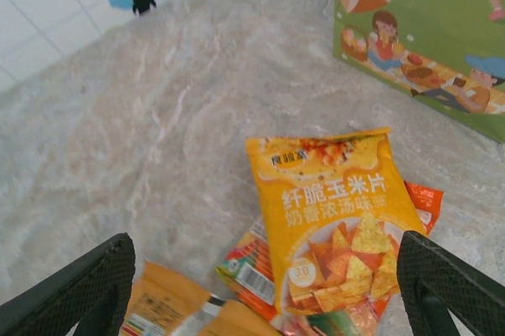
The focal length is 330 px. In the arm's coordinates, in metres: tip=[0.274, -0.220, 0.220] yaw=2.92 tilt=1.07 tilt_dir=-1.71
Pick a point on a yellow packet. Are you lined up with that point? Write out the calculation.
Yellow packet: at (337, 219)
Where the gripper would land if it went straight down: (300, 313)
Offset right in the picture ≈ 0.034 m
Offset up in the picture ≈ 0.063 m
Picture right, in the arm's axes = (cos(yaw), sin(yaw)) = (cos(2.92), sin(2.92)) = (-0.976, 0.220)
Picture up, in the arm's axes = (-sin(yaw), cos(yaw)) = (-0.220, -0.976)
Move = offset right × picture right + offset up × picture up = 0.034 × (-0.976, 0.220) + 0.063 × (-0.220, -0.976) = (-0.047, -0.054) m
New position = tip + move = (0.274, -0.220) + (-0.047, -0.054) = (0.227, -0.274) m
Distance to move = √((-0.047)² + (-0.054)²) = 0.072 m
Lined up (within 0.02 m)? 0.072 ≥ 0.02, so no
